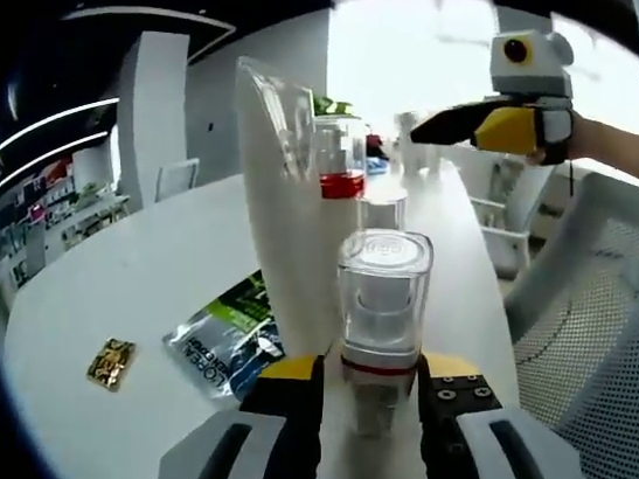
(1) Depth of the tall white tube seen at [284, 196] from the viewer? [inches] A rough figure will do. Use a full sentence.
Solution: In this image, the depth of the tall white tube seen at [284, 196] is roughly 4 in.
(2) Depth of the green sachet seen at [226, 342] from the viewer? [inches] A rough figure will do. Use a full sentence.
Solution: In this image, the depth of the green sachet seen at [226, 342] is roughly 8 in.
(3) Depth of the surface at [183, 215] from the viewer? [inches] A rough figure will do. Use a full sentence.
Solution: In this image, the depth of the surface at [183, 215] is roughly 25 in.
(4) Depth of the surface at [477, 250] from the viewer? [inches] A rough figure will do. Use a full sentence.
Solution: In this image, the depth of the surface at [477, 250] is roughly 12 in.
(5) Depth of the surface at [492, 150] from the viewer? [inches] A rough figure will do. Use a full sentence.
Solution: In this image, the depth of the surface at [492, 150] is roughly 4 in.
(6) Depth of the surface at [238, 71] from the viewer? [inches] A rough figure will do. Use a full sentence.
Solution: In this image, the depth of the surface at [238, 71] is roughly 3 in.
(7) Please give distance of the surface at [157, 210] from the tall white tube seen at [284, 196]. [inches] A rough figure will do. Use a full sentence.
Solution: The distance from the surface at [157, 210] to the tall white tube seen at [284, 196] is 35 in.
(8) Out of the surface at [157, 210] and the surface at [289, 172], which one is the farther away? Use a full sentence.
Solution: Of the two, the surface at [157, 210] and the surface at [289, 172], the farther is the surface at [157, 210].
